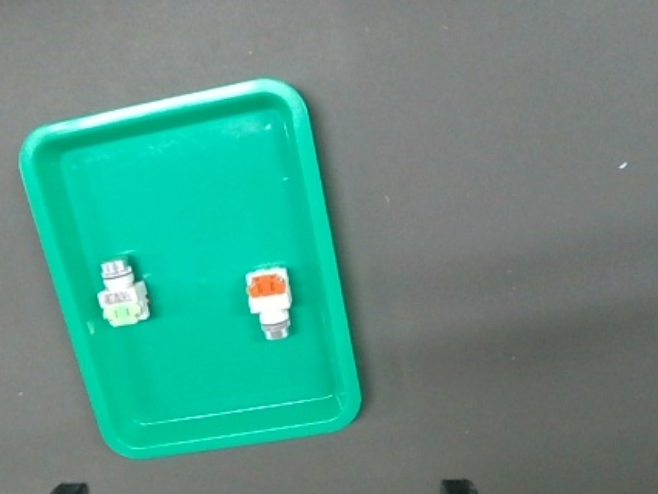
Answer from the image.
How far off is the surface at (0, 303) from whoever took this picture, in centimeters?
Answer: Estimated at 58 centimeters.
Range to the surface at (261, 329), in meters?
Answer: 0.58 meters, roughly.
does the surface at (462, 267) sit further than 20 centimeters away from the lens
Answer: yep
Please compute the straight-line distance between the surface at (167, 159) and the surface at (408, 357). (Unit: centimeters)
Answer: Somewhere around 29 centimeters.
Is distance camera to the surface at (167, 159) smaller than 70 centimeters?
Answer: yep
